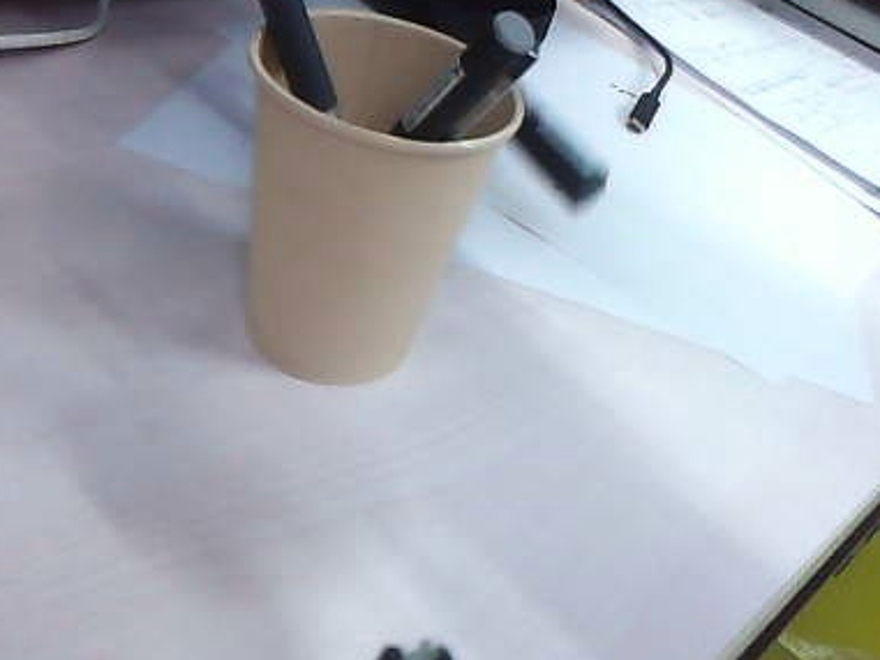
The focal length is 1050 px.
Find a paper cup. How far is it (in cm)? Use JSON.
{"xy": [361, 208], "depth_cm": 27.2}
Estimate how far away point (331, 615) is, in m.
0.25
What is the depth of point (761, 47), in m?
0.69
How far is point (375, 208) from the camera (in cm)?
27.2
